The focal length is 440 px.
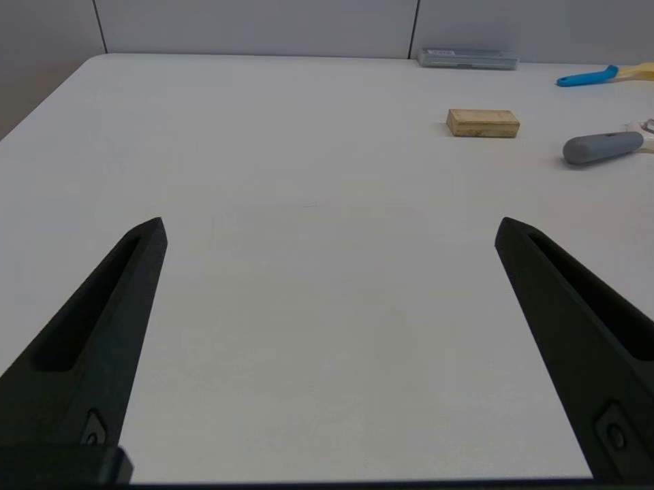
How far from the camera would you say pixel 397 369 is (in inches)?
8.78

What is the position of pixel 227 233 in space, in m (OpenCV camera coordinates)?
(-0.069, -0.008, 0.300)

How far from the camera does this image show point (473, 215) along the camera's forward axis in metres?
0.328

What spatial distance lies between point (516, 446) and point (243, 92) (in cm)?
42.9

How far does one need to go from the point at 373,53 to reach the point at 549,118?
0.244m

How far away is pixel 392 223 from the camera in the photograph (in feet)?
1.038

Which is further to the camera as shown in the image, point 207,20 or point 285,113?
point 207,20

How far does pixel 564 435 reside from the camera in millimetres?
200

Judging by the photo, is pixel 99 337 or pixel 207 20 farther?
pixel 207 20

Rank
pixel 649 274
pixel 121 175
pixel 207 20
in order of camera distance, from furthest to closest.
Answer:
pixel 207 20, pixel 121 175, pixel 649 274

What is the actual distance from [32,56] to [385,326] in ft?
1.989

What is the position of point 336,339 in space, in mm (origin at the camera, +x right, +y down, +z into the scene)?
(5, 51, 236)

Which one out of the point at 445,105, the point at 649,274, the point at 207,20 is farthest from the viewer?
the point at 207,20

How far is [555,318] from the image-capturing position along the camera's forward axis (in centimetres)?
9.5

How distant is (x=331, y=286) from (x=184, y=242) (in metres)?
0.105

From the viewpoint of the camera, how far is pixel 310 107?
465 millimetres

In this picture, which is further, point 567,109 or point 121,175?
point 567,109

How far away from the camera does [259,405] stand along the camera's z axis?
20.4 centimetres

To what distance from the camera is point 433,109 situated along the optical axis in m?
0.472

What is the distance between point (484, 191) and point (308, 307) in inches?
7.28

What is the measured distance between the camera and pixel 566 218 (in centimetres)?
32.9

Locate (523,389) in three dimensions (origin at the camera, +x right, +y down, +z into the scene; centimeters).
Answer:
(9.6, 7.1, 21.8)

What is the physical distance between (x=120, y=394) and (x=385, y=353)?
166 mm
